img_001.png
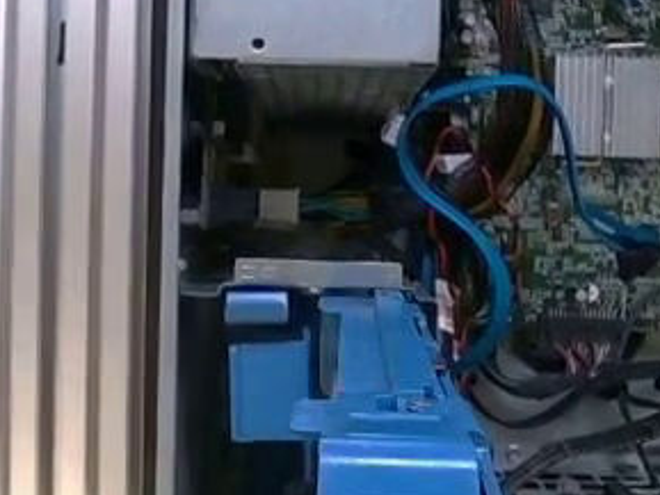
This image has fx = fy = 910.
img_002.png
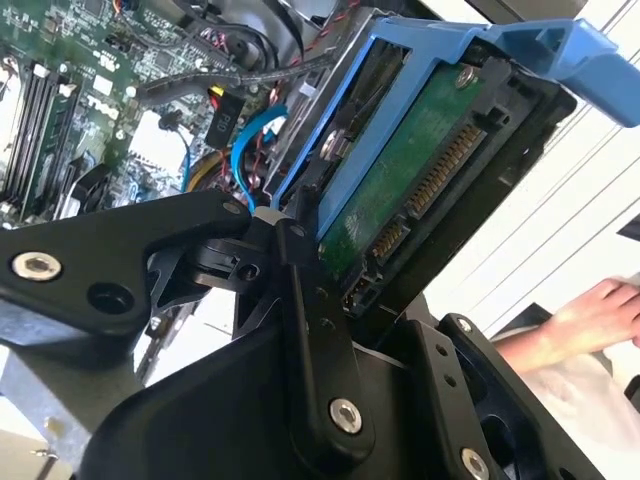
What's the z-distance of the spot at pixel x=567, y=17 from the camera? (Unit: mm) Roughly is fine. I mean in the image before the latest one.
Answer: Measured from the camera, the spot at pixel x=567, y=17 is 368 mm away.
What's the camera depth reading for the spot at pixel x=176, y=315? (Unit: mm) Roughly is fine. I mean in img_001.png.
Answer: The depth of the spot at pixel x=176, y=315 is 242 mm.
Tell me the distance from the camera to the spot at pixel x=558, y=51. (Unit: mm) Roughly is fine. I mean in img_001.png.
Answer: Measured from the camera, the spot at pixel x=558, y=51 is 368 mm away.
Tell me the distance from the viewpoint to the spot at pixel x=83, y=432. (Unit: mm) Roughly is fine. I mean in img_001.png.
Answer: The spot at pixel x=83, y=432 is at a depth of 385 mm.
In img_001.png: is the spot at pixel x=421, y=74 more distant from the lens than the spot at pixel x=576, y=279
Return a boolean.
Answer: false
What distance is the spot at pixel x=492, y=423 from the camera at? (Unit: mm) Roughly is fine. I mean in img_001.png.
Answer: Seen from the camera, the spot at pixel x=492, y=423 lies at a depth of 383 mm.
